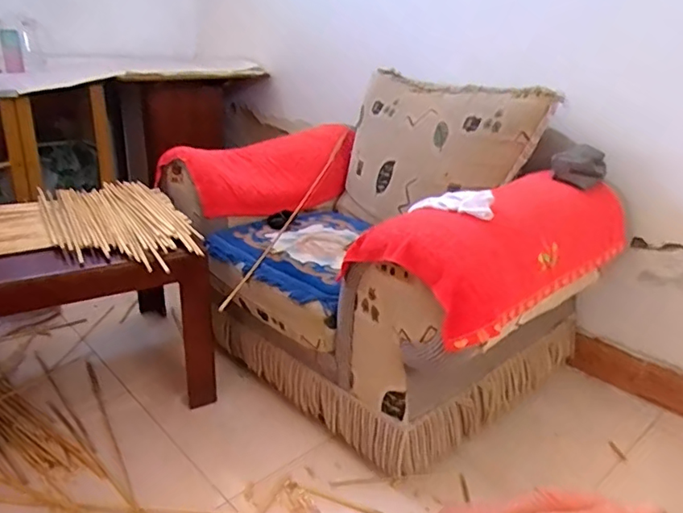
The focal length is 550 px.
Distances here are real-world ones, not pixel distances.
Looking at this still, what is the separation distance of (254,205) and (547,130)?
2.658ft

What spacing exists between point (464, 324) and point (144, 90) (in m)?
1.519

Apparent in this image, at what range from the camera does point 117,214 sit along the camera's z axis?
4.828 feet

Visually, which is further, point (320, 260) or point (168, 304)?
point (168, 304)

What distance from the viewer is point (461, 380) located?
120.8 cm

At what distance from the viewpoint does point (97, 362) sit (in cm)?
156.3

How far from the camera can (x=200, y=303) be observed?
134.3 cm

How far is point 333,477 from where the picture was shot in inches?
46.51

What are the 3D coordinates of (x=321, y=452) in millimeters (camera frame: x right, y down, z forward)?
(-48, 465, 1295)

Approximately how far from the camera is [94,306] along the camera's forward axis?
177.9cm

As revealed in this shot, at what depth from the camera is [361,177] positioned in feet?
5.403

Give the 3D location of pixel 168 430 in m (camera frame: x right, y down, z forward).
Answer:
(-0.548, 0.550, 1.712)

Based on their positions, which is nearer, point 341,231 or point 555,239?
point 555,239

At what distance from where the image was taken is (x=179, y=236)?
1311mm

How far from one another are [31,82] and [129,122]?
26.34 inches

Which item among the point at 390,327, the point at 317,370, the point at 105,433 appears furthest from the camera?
the point at 105,433

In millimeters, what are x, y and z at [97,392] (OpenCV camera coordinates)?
(-730, 405, 1603)

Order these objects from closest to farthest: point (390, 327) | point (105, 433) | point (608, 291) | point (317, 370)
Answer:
point (390, 327)
point (317, 370)
point (608, 291)
point (105, 433)

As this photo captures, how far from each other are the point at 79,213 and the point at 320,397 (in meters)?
0.844

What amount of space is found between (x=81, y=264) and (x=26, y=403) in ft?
1.653

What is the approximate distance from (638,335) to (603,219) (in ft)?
1.343

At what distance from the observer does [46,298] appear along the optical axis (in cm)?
117.8

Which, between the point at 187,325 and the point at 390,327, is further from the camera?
the point at 187,325
